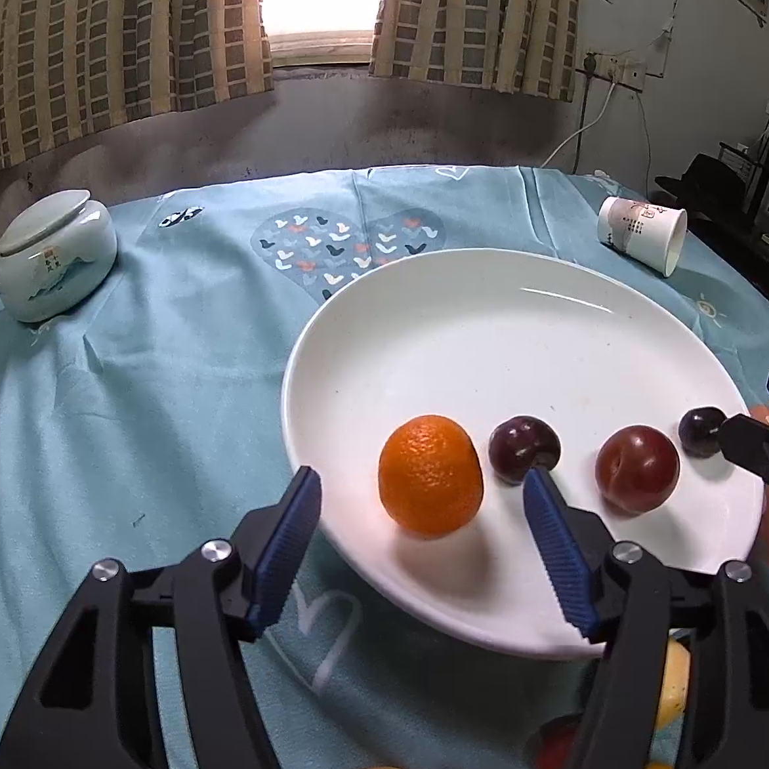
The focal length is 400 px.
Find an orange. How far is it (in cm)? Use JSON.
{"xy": [429, 474], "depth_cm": 13.0}
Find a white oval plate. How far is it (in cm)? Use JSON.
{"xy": [470, 335], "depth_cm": 25.0}
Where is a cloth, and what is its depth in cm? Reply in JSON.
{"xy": [116, 427], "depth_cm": 17.7}
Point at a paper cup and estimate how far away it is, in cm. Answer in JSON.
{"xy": [644, 231], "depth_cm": 32.5}
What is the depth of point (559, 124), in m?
0.88
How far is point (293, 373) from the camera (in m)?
0.17
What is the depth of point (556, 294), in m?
0.27
